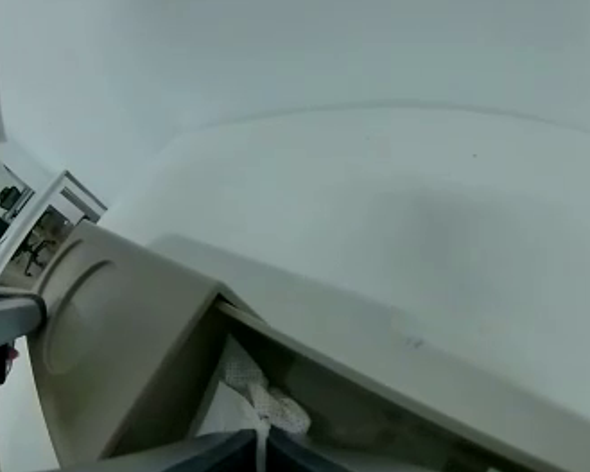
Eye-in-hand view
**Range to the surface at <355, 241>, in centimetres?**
18.4 centimetres.

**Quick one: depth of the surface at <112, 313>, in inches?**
4.9 inches.

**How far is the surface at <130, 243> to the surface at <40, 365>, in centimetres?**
10.4 centimetres.

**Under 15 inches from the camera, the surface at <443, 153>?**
Yes.

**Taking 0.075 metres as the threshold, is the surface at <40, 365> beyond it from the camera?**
Yes.

